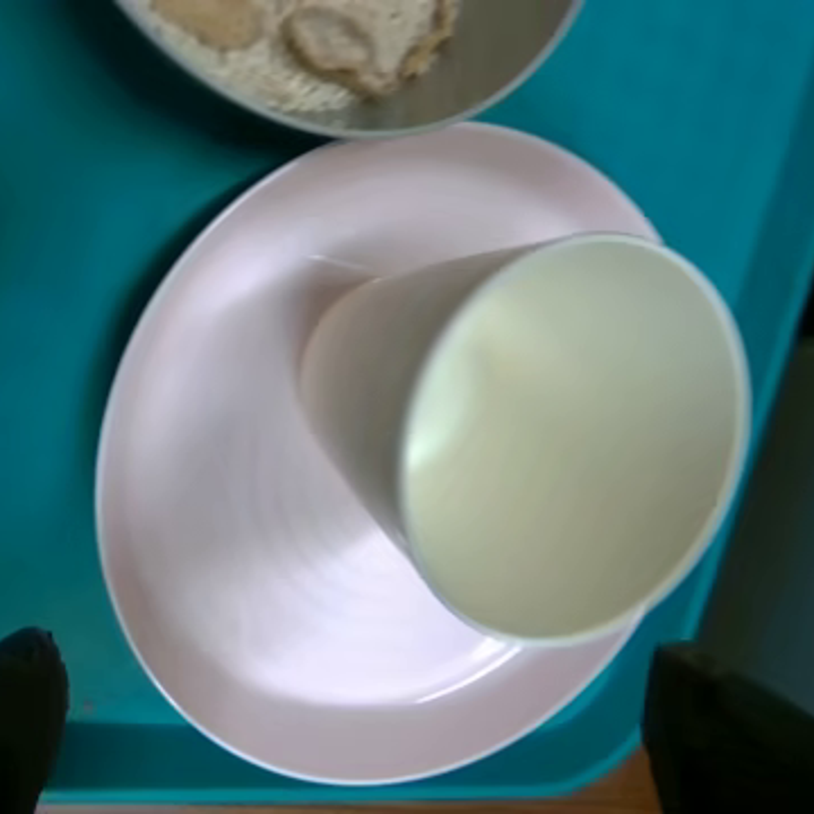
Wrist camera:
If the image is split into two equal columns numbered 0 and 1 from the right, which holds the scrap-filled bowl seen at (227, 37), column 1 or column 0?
column 1

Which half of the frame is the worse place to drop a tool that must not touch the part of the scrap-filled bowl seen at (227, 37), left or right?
left

